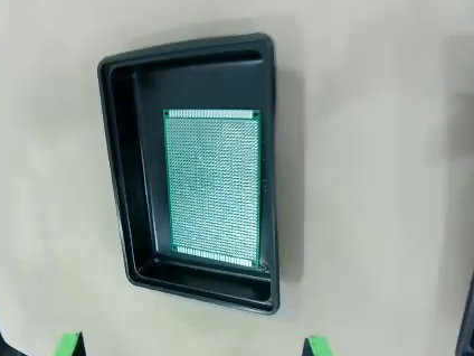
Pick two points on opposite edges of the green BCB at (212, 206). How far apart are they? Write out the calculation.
Real size: about 11.8 cm
Opposite edges: (212, 110), (212, 259)
Apparent size = 259 - 110 = 149 px
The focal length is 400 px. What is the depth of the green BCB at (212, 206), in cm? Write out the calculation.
Depth = focal length * real size / apparent size = 400 * 11.8 / 149 = 31.7 cm
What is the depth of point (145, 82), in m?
0.299
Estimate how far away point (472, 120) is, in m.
0.194
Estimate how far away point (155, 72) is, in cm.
29.2
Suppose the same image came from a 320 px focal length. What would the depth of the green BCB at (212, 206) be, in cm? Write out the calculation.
Depth = focal length * real size / apparent size = 320 * 11.8 / 149 = 25.3 cm
